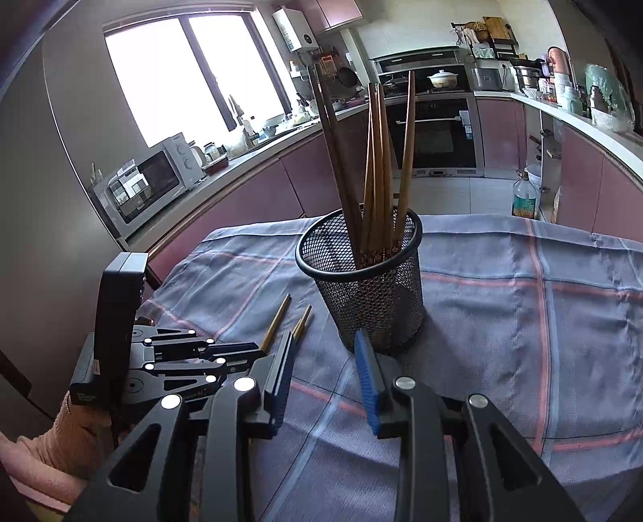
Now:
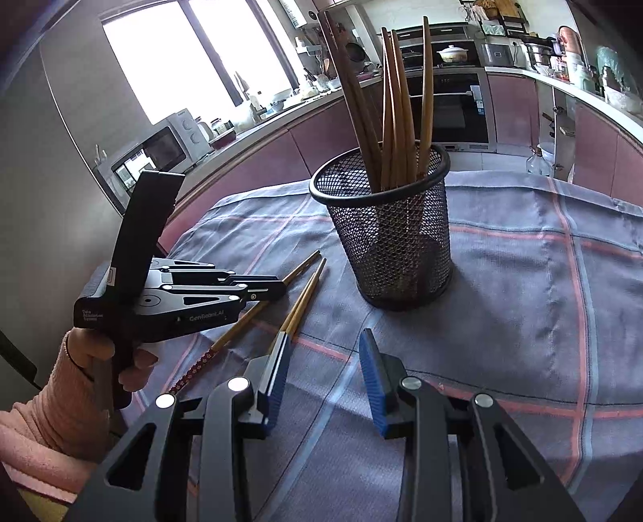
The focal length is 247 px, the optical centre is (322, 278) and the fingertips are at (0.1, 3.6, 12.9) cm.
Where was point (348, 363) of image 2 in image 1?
[329, 403]
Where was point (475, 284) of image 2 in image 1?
[445, 332]
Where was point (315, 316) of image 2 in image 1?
[301, 360]
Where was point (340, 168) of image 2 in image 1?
[324, 230]
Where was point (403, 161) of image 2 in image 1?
[381, 227]
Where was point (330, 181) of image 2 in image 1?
[315, 243]
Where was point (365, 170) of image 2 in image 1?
[346, 231]
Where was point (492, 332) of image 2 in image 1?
[457, 377]
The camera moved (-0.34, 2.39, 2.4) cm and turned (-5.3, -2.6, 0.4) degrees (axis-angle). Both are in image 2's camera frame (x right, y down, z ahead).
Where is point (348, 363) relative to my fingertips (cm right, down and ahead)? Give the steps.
Same point in image 1: (329, 403)
Lens distortion: too large to triangulate
Depth ≈ 16.4 cm
Right of the camera ≈ 1.8 cm
Down from the camera ≈ 6.0 cm
Offset = (right, down, depth) - fingertips = (1.8, 6.0, 16.4) - (0.1, 3.6, 12.9) = (1.7, 2.4, 3.5) cm
Would closing now pinch that exact spot? no
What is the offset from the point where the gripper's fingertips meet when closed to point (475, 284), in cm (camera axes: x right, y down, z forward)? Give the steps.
Same point in image 1: (445, 332)
Lens distortion: too large to triangulate
Depth ≈ 16.3 cm
Right of the camera ≈ 11.7 cm
Down from the camera ≈ 0.4 cm
Offset = (right, down, depth) - fingertips = (11.7, 0.4, 16.3) - (0.1, 3.6, 12.9) = (11.6, -3.2, 3.4) cm
Would closing now pinch that exact spot? no
